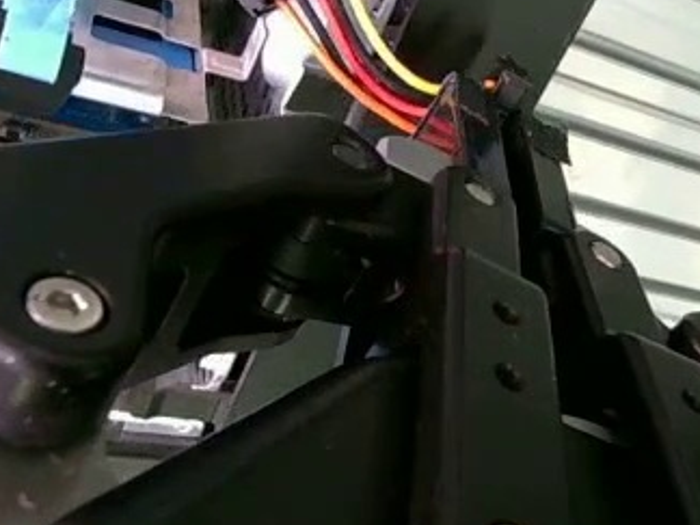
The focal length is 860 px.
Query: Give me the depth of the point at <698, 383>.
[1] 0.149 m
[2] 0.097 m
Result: 2
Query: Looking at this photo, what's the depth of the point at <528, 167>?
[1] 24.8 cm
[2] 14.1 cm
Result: 2
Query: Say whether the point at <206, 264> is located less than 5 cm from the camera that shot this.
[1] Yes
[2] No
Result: 2
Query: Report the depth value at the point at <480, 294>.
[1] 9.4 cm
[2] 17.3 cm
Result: 1
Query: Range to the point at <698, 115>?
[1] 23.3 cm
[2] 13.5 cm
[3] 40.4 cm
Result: 3
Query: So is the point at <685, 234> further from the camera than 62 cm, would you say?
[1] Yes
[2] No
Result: 2
